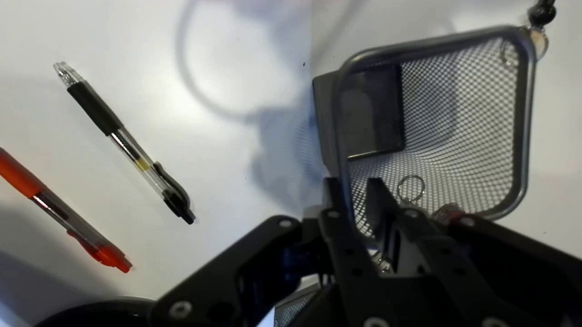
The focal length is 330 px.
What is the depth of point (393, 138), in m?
0.270
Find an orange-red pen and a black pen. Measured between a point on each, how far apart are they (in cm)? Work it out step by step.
Orange-red pen: at (64, 215), depth ≈ 25.3 cm
Black pen: at (125, 143), depth ≈ 24.0 cm
Gap in the image plane ≈ 7.5 cm
Depth gap = 25.3 - 24.0 = 1.3 cm
Distance = √(gap in the image plane² + depth gap²) = √(7.5² + 1.3²) = 7.6 cm
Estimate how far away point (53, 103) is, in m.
0.231
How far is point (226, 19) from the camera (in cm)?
22.9
